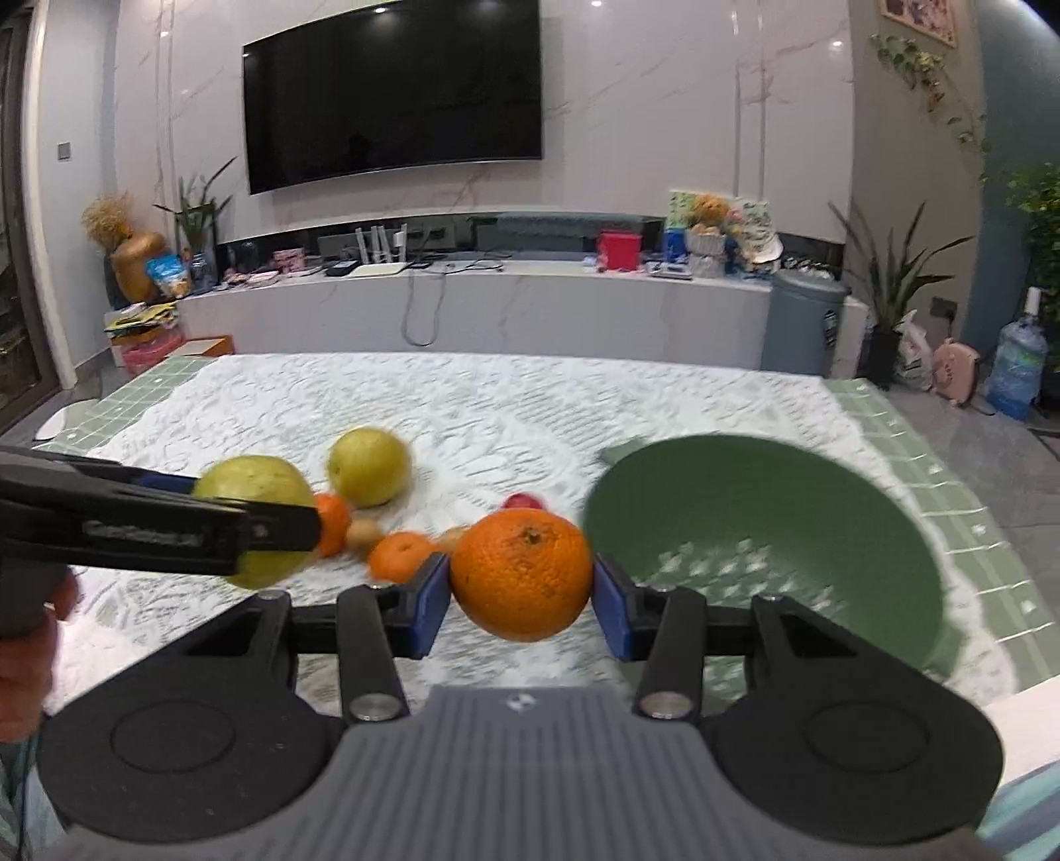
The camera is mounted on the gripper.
If the image is split into two equal columns numbered 0 and 1 from the right, which holds the grey bin at pixel (803, 321), column 0 or column 1?
Answer:
column 0
If the image were rotated a full 360 degrees, which side would the yellow-green fruit at pixel (370, 464) be on, left or right?
Answer:
left
